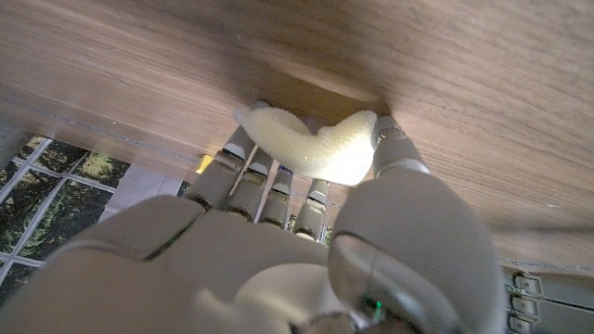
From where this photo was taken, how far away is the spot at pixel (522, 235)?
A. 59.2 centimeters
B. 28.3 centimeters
B. 28.3 centimeters
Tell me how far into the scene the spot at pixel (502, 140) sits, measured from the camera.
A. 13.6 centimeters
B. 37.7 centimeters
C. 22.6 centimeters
A. 13.6 centimeters
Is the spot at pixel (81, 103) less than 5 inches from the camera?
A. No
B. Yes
A. No
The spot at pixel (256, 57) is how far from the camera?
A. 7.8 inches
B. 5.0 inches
B. 5.0 inches
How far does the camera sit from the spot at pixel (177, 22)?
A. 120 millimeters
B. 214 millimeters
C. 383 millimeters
A. 120 millimeters
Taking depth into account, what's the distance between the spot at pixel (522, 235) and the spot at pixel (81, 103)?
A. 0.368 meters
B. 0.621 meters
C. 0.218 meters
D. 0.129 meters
B. 0.621 meters
